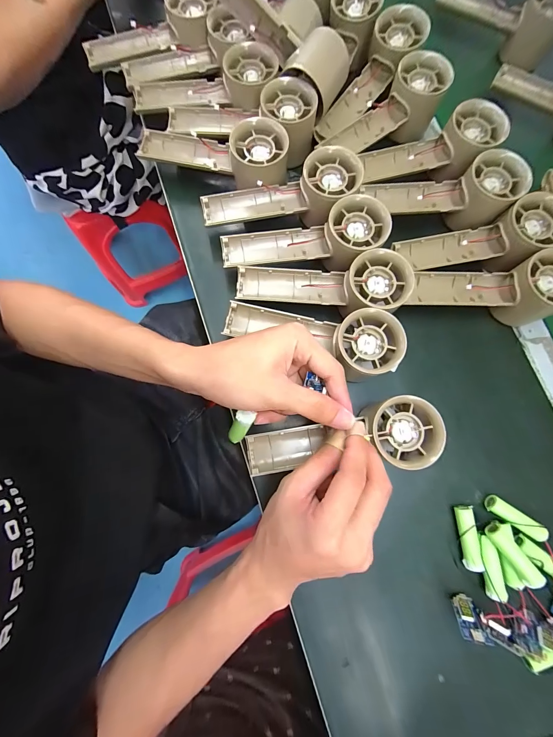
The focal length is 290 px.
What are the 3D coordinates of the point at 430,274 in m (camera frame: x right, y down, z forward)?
(0.151, -0.092, 0.283)

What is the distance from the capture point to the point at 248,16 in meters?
0.300

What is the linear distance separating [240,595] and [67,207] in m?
0.844

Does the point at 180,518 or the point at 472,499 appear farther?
the point at 180,518

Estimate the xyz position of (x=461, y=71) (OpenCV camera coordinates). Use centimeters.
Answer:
(26.9, -43.0, 42.0)

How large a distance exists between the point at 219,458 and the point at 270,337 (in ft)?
0.935

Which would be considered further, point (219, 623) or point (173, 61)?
point (173, 61)

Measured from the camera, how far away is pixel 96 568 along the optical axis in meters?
0.251

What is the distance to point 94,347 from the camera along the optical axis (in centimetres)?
24.3

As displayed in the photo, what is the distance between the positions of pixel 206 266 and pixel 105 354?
5.74 inches

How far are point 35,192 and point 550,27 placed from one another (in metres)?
0.877

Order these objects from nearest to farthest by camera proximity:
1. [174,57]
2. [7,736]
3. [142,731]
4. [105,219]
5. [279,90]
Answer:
1. [7,736]
2. [142,731]
3. [279,90]
4. [174,57]
5. [105,219]

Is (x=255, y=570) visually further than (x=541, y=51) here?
No

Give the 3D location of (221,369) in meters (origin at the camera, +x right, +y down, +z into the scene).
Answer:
(-0.037, 0.001, 0.194)

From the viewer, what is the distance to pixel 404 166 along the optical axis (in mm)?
306

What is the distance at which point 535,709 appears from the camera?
239mm

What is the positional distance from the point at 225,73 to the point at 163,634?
535 millimetres

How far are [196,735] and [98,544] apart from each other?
0.318m

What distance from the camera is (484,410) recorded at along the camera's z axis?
293mm

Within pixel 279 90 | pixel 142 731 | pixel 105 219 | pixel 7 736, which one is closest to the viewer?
pixel 7 736

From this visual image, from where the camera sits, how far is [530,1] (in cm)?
34.4

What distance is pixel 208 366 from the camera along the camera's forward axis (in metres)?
0.198

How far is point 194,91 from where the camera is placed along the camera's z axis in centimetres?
32.1
